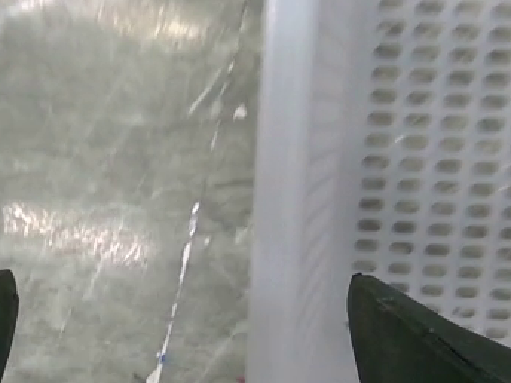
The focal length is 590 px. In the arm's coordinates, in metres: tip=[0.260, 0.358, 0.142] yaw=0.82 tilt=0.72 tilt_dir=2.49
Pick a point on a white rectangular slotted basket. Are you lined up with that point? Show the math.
White rectangular slotted basket: at (461, 122)
Where the gripper would land if lowered vertically: (215, 212)
Offset right in the picture ≈ 0.108 m
Offset up in the picture ≈ 0.042 m
Picture right, in the arm's axes = (cos(yaw), sin(yaw)) = (cos(0.82), sin(0.82)) = (0.682, 0.731)
Picture up, in the arm's axes = (-sin(yaw), cos(yaw)) = (-0.731, 0.682)
Move = offset right × picture right + offset up × picture up = 0.108 × (0.682, 0.731) + 0.042 × (-0.731, 0.682) = (0.043, 0.108) m
Target = tip + move = (0.260, 0.358) + (0.043, 0.108) = (0.303, 0.466) m
Distance to move = √(0.043² + 0.108²) = 0.116 m
Lined up (within 0.02 m)? 0.116 ≥ 0.02, so no
